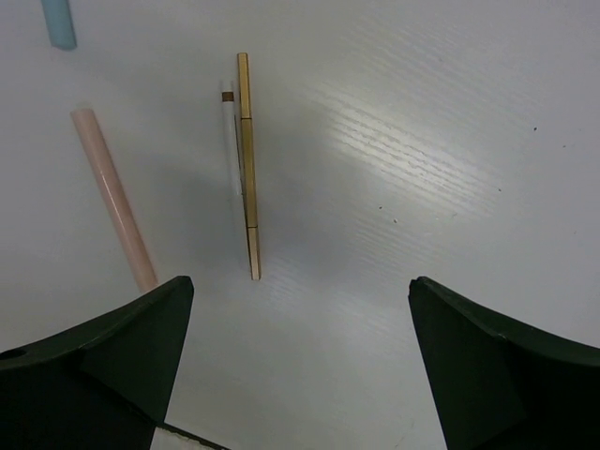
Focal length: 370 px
Query: Suppose the frame gets spun around a half turn. Would the light blue stick located at (58, 23) then be to the left or right of the tan-gold stick located at (247, 169)?
(A) left
(B) right
Result: B
Query: Turn the picture a full 360 degrees. Is the salmon pink stick located at (113, 202) now to the left or right of the tan-gold stick located at (247, 169)?
(A) left
(B) right
Result: A
Query: Which piece, right or left, would the light blue stick located at (58, 23) land in if the picture were sliced top to bottom at a point between the white stick located at (230, 141) and the light blue stick located at (58, 23)?
(A) right
(B) left
Result: B
Query: Which edge of the image, right or left, is the salmon pink stick located at (113, 202) closer to than the gripper is?
(A) right
(B) left
Result: B
Query: Seen from the wrist camera, should the robot steer its gripper left or right to approach the white stick located at (230, 141)?
(A) left
(B) right
Result: A
